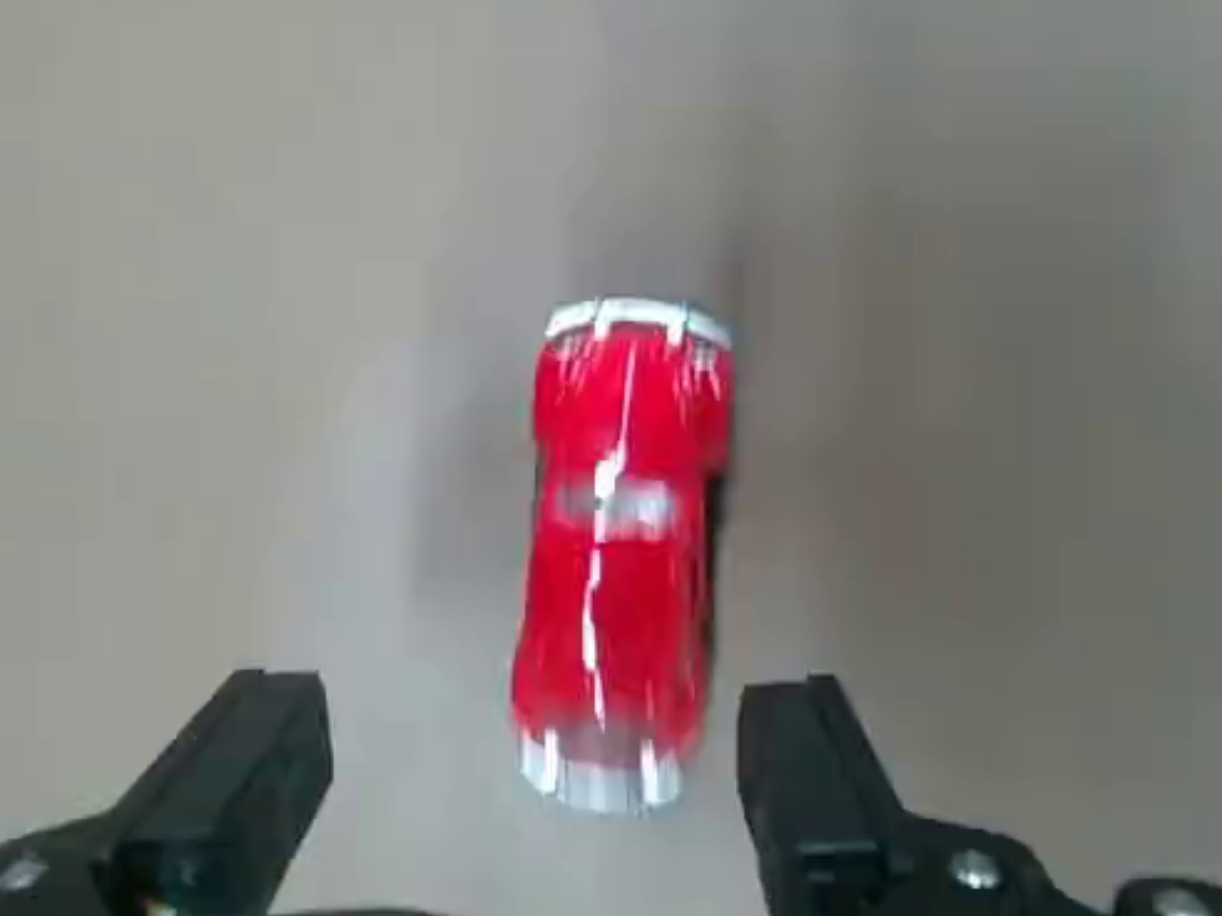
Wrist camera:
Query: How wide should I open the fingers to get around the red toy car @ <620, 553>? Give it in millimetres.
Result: about 43 millimetres
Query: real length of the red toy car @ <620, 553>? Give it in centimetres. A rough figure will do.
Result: about 12 centimetres
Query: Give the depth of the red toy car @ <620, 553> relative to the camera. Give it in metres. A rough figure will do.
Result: about 0.21 metres
